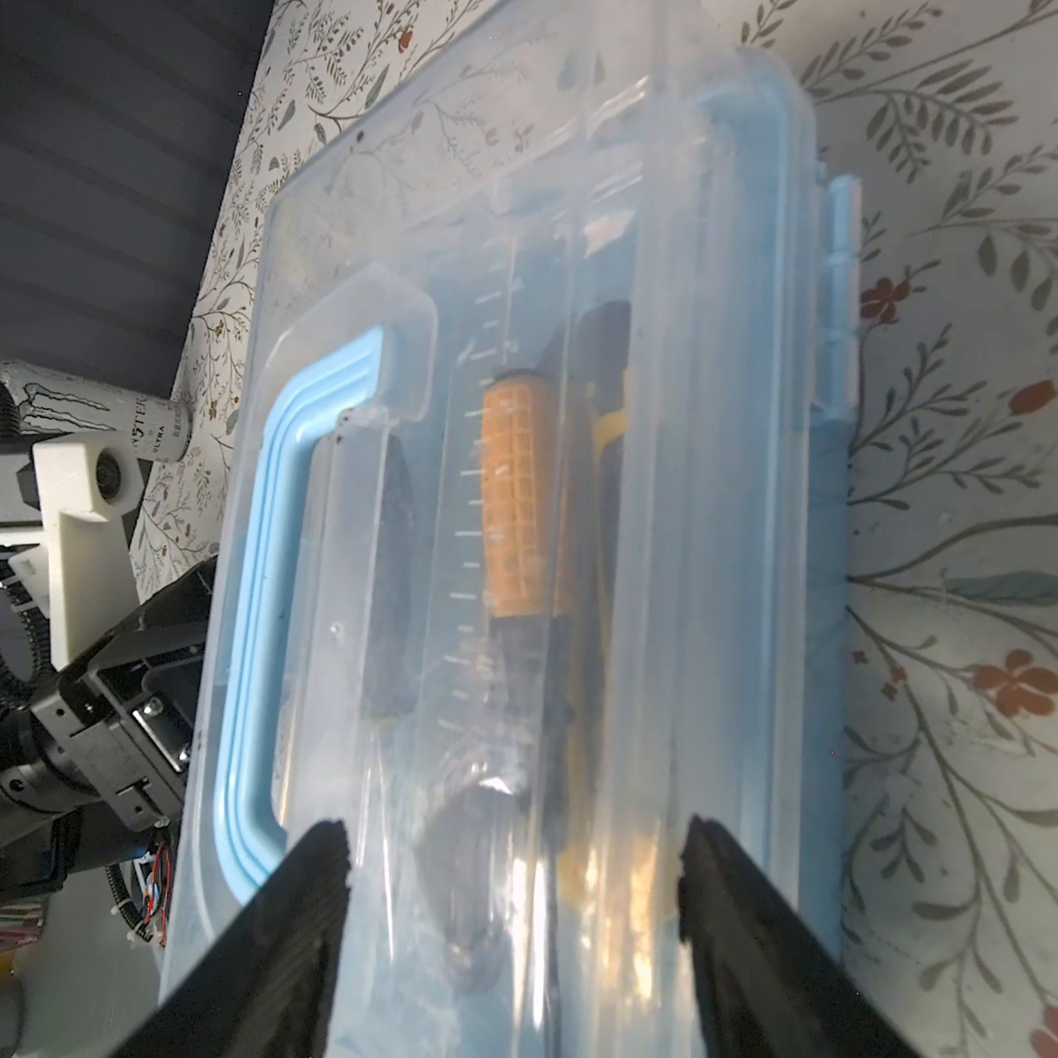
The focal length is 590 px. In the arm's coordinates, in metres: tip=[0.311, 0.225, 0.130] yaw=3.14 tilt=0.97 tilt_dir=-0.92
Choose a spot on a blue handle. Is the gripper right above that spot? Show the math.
Blue handle: pixel (331, 387)
Spot straight below the gripper: (553, 840)
Error right in the image ≈ -0.059 m
Error up in the image ≈ 0.094 m
Image right, in the arm's axes = (cos(yaw), sin(yaw)) = (cos(3.14), sin(3.14)) = (-1.000, 0.002)
Image up, in the arm's axes = (-sin(yaw), cos(yaw)) = (-0.002, -1.000)
Move = error right * image right + error up * image up = -0.059 * (-1.000, 0.002) + 0.094 * (-0.002, -1.000) = (0.059, -0.094) m
Target = tip + move = (0.311, 0.225) + (0.059, -0.094) = (0.370, 0.131) m
Length of the move = sqrt(0.059^2 + (-0.094)^2) = 0.111 m
Lined up (within 0.02 m)? 0.111 >= 0.02, so no
